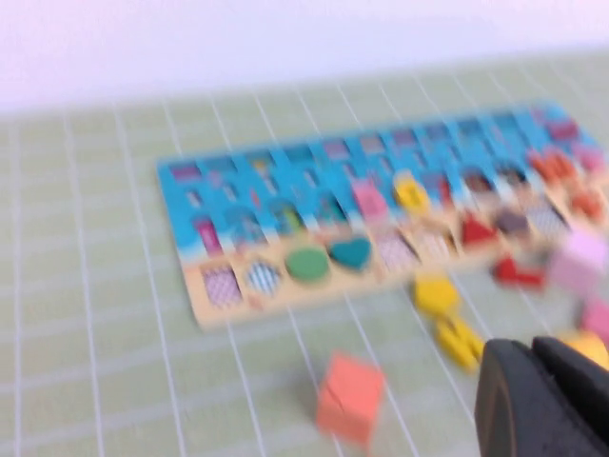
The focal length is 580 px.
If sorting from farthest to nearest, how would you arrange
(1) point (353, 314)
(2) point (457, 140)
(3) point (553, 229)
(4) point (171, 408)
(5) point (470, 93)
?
(5) point (470, 93)
(2) point (457, 140)
(3) point (553, 229)
(1) point (353, 314)
(4) point (171, 408)

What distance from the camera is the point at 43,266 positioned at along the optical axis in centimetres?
44.0

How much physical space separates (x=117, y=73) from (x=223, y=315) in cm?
29.3

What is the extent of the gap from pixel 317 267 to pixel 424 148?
190 mm

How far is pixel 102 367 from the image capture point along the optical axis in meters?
0.387

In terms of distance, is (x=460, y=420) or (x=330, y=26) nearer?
(x=460, y=420)

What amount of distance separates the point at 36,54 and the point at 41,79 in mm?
25

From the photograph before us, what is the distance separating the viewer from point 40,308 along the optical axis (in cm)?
41.4

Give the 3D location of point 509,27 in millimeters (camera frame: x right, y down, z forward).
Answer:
(240, -245, 692)

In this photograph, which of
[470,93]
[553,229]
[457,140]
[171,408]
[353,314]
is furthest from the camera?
[470,93]

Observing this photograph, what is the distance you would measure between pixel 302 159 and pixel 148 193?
0.142 m

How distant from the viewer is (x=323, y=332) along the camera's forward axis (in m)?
0.421

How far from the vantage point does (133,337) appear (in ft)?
1.327

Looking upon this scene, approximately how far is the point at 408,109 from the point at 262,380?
353 mm

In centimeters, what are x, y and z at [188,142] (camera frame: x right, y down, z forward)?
(-11.2, -8.7, 55.2)

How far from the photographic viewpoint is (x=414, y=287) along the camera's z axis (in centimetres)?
45.3

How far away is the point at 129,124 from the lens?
562mm

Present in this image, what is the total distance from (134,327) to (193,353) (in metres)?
0.047

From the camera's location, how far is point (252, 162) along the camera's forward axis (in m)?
0.535

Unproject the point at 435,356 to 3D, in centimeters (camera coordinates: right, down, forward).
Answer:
(9.2, 8.8, 41.5)

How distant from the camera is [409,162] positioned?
1.796 feet

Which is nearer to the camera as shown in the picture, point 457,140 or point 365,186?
point 365,186

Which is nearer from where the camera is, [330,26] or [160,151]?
[160,151]
